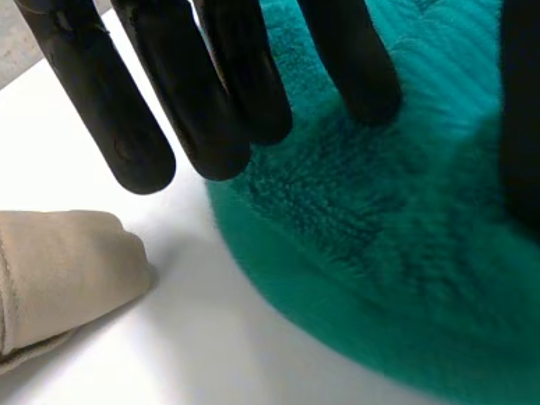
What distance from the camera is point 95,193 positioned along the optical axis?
23.6 centimetres

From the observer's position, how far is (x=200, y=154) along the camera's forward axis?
12.4 cm

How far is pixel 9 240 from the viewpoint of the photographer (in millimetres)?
148

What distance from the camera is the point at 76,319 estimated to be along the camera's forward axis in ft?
0.507

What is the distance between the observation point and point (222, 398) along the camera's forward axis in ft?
0.416

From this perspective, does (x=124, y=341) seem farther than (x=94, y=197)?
No

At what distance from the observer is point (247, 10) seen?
130 millimetres

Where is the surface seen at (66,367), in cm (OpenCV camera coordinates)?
(-5.6, 4.5, 15.3)

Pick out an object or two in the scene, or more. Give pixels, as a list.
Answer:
- green towel (433, 298)

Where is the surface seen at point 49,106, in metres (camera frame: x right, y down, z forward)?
(-0.155, -0.068, 0.391)

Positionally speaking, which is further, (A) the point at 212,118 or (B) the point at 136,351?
(B) the point at 136,351

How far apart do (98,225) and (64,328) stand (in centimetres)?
3.0

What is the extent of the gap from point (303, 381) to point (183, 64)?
0.074 m

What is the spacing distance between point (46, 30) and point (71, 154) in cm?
18.7

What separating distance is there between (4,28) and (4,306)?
0.499 m

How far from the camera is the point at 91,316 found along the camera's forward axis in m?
0.157

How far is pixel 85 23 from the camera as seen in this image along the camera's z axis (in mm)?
113
